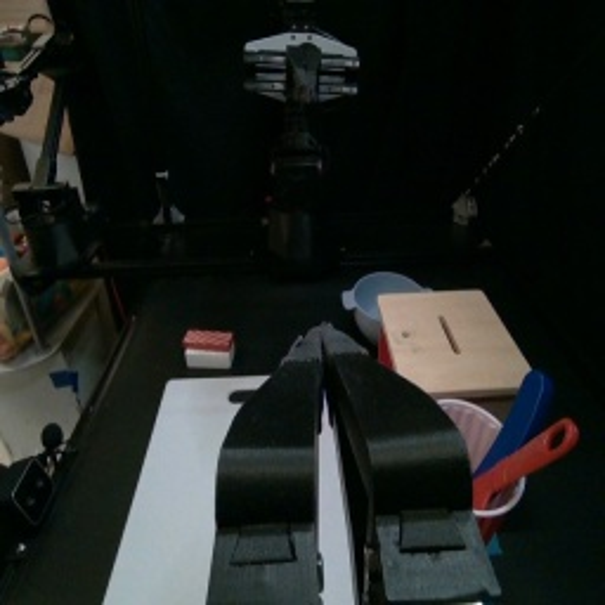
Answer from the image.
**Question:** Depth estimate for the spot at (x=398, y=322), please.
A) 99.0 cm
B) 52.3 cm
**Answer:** B)

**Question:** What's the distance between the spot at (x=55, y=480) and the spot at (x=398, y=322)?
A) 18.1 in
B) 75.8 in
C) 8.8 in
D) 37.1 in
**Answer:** A)

